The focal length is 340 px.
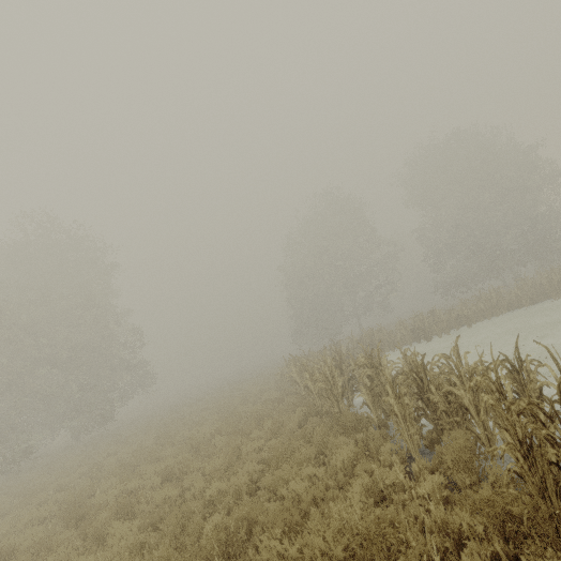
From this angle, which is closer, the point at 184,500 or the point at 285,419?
the point at 184,500

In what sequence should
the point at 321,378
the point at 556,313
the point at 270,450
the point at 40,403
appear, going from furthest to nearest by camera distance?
the point at 40,403
the point at 556,313
the point at 321,378
the point at 270,450

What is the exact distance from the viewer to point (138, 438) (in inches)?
777

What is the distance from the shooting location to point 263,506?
5.95 meters

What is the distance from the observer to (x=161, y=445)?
15264 millimetres

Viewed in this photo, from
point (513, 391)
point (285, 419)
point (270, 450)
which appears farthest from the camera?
point (285, 419)

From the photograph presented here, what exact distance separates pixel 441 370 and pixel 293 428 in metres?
5.11

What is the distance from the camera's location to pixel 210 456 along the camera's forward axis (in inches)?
438

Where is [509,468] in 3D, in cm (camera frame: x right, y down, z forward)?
(252, 205, 374)

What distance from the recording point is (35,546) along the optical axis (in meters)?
7.73

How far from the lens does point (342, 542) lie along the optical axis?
4.20 metres

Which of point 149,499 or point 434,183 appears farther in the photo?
point 434,183

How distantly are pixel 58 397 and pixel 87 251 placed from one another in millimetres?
12900

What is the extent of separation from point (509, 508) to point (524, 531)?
11.0 inches

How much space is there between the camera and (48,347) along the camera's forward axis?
25.6 metres

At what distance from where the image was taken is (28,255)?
98.5 feet

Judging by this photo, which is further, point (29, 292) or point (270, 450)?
point (29, 292)

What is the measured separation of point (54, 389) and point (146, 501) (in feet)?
60.6

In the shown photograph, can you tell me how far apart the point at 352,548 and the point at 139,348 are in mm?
28640

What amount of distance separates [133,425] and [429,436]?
1029 inches

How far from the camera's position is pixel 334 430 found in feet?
27.6
